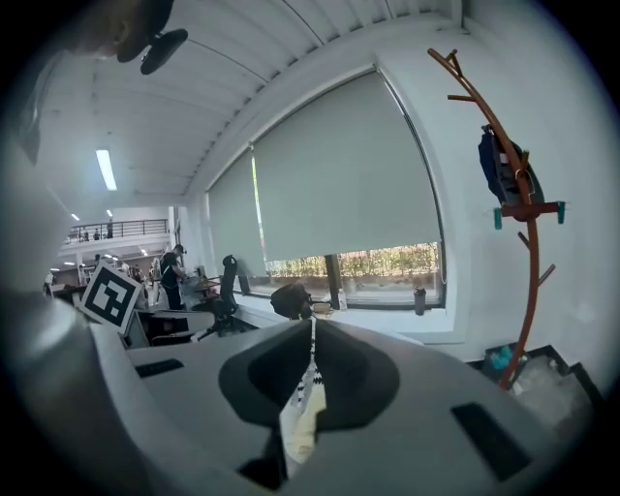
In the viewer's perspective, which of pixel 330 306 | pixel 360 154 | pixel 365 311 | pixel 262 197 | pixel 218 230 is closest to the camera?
pixel 360 154

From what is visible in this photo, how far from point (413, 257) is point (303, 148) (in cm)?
137.2

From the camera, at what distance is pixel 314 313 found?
1.313 metres

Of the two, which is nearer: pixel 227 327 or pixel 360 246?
pixel 360 246

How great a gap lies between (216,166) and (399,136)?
2592mm

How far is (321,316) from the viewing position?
1.249m

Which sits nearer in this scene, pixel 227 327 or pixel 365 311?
pixel 365 311

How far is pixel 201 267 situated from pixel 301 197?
2768mm

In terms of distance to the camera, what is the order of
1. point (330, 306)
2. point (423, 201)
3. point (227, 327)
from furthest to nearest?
point (227, 327) → point (330, 306) → point (423, 201)

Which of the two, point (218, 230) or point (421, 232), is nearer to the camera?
point (421, 232)

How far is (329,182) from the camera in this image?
115.6 centimetres

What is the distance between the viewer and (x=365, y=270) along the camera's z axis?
1256 millimetres

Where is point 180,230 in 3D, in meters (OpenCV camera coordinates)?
(-3.910, -0.573, 3.445)

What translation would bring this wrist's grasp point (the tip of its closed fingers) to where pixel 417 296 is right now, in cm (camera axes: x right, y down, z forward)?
(76.5, 29.3, 80.1)

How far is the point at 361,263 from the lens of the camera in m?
1.268

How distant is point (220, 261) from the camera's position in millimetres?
2469

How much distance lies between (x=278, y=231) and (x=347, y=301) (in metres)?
1.003

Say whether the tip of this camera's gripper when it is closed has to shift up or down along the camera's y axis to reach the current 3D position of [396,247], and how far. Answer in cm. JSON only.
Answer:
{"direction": "up", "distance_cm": 6.7}

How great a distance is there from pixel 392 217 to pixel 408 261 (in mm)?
391

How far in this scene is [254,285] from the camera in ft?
7.560

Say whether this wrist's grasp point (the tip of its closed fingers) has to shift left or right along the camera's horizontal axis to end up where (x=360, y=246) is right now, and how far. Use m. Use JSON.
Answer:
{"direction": "right", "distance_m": 0.373}

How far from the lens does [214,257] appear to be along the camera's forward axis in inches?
103.21

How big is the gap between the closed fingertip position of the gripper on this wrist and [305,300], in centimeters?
133.0

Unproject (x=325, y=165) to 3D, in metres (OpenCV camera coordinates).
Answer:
(0.105, -0.726, 1.155)

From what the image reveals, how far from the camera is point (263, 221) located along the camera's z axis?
165.7 centimetres

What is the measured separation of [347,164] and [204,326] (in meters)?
1.262

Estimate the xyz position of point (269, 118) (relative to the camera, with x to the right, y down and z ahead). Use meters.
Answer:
(-0.504, -1.532, 1.339)
